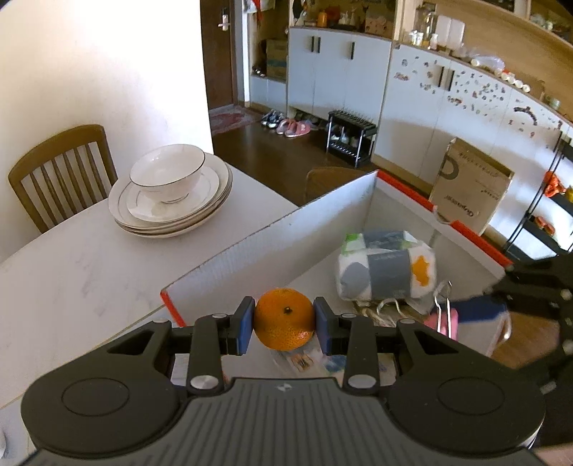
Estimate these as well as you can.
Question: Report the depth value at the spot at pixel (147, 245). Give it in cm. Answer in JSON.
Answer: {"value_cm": 36.5}

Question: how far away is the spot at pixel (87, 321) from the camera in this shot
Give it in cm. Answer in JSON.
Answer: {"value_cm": 27.0}

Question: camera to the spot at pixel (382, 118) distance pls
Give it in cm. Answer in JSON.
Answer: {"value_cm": 171.0}

